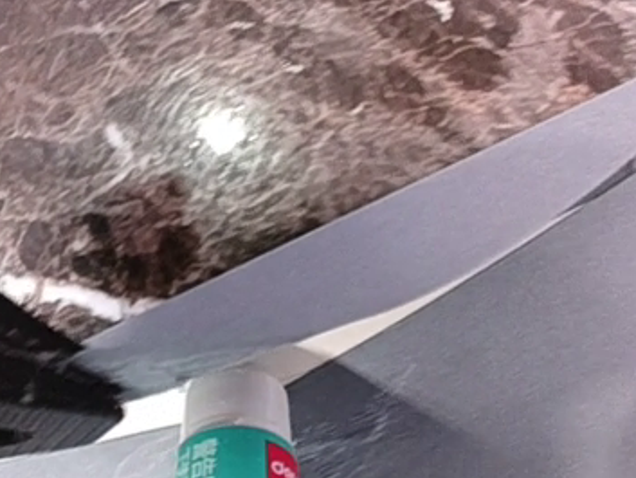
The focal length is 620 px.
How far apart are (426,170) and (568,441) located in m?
0.062

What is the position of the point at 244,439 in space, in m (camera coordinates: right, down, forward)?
(-0.012, 0.034, 0.101)

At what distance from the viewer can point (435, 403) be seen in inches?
4.76

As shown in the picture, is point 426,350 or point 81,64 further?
point 81,64

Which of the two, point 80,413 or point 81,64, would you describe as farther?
point 81,64

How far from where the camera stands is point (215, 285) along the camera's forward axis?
131 mm

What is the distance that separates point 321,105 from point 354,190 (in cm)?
2.0

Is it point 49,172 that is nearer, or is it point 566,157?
point 566,157

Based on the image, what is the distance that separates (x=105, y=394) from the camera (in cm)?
8.7

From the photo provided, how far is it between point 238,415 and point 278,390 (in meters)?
0.014

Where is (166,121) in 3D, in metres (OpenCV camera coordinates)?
(-0.035, -0.028, 0.139)

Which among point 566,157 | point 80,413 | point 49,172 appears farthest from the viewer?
point 49,172

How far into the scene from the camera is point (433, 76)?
127 millimetres

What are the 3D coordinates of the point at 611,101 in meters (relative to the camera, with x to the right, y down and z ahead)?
(0.062, -0.029, 0.119)

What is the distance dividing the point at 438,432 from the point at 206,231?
0.216ft

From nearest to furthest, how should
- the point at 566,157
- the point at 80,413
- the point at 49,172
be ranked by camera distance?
the point at 80,413 < the point at 566,157 < the point at 49,172

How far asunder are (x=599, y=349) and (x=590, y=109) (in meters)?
0.049

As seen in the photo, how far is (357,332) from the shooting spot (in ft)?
0.410

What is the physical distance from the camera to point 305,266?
12.8 centimetres

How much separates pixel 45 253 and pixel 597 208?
128 millimetres

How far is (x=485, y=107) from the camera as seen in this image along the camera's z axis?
0.409ft

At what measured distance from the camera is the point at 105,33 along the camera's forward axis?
0.476 feet

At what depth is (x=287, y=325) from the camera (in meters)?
0.127
